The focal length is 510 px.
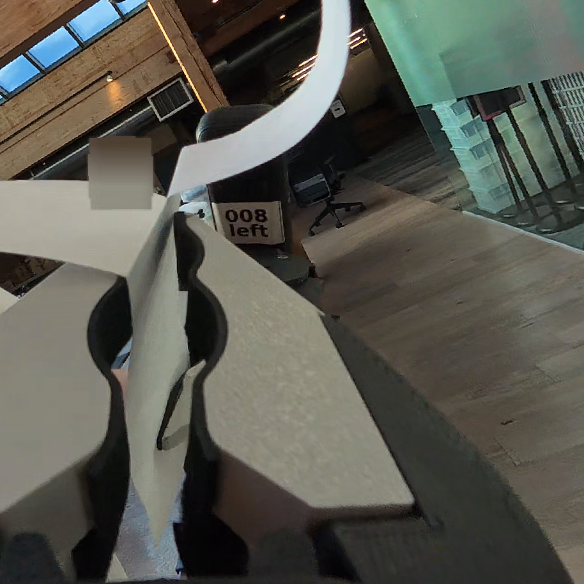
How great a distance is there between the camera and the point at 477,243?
3.78 meters

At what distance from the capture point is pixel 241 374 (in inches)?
3.34

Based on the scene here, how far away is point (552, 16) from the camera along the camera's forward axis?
2.21 metres

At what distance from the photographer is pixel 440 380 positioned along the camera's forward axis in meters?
2.50

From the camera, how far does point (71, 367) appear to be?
0.259 ft

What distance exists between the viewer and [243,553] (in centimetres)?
17.8
